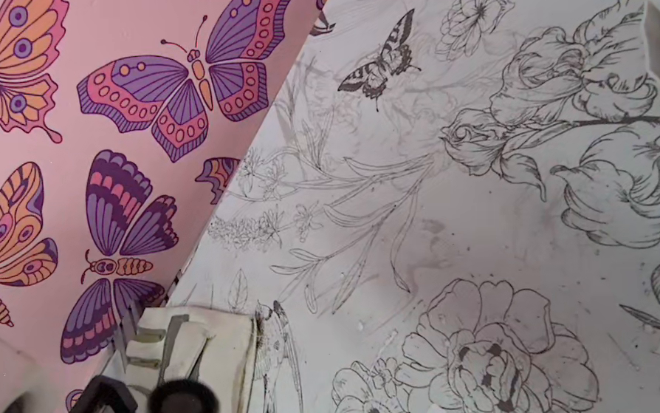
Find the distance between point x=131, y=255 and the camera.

66.4 cm

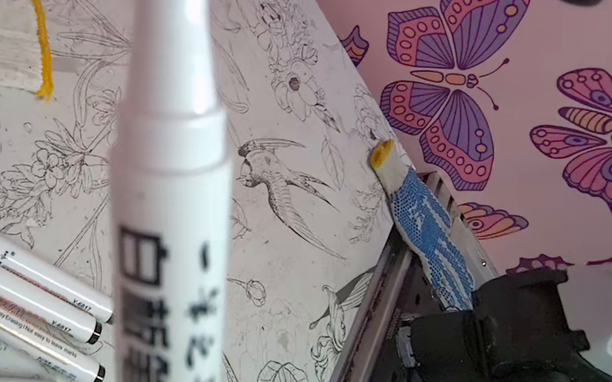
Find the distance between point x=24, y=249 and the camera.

21.8 cm

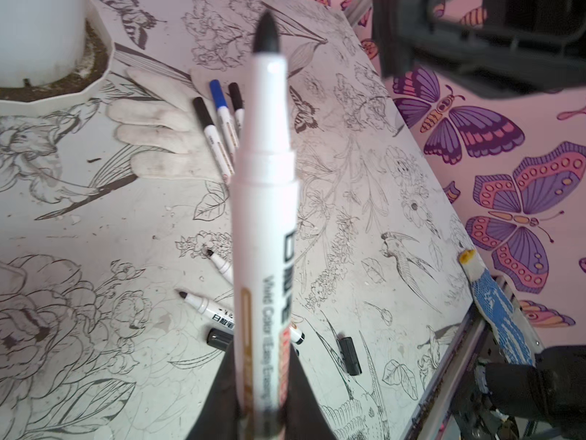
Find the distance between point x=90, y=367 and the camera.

15.5 cm

